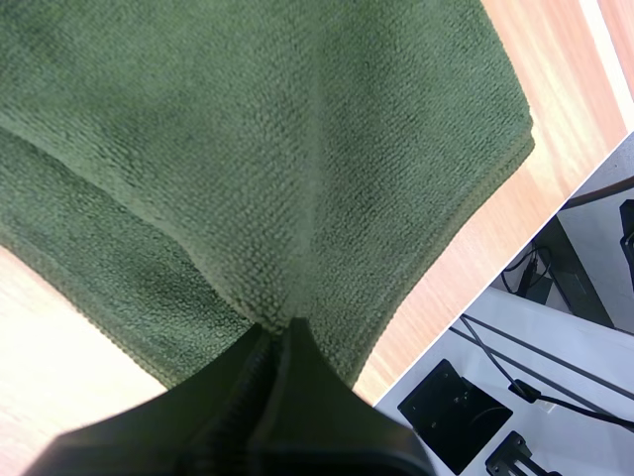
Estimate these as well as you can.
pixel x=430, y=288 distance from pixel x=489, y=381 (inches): 18.8
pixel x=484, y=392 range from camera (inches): 22.8
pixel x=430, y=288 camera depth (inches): 7.8
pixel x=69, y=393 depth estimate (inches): 5.7
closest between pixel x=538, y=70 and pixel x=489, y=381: pixel x=538, y=70
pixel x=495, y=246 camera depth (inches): 8.2
